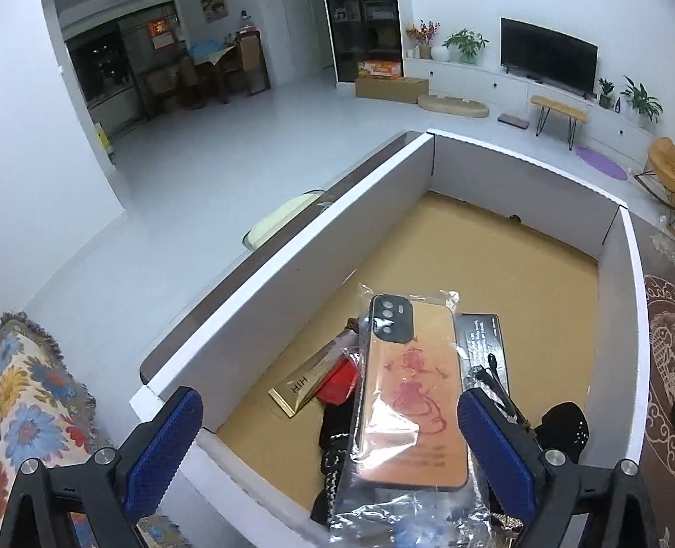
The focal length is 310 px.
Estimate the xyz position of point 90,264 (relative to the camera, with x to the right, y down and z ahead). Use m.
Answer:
(-1.480, -0.089, 1.431)

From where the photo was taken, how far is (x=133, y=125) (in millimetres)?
3299

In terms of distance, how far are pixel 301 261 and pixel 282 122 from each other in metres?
2.543

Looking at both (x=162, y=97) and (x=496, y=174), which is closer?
(x=496, y=174)

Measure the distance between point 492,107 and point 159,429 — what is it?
2.965 meters

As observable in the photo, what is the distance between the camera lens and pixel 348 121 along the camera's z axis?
87.28 inches

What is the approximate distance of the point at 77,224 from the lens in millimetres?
1416

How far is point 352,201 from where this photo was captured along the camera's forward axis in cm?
29.7

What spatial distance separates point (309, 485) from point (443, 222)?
1.166ft

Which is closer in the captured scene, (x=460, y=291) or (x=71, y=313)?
(x=460, y=291)

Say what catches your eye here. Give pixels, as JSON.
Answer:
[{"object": "phone case", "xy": [411, 397]}]

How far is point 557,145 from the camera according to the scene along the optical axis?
1.776 m

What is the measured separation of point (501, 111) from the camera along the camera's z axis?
216.1 cm

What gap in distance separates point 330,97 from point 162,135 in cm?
191.6

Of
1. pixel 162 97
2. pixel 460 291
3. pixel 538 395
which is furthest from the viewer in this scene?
pixel 162 97

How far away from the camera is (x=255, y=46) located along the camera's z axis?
3.048 metres

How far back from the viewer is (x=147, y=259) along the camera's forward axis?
1.379m

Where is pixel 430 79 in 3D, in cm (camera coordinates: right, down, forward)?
(86.5, -180.9, 235.8)
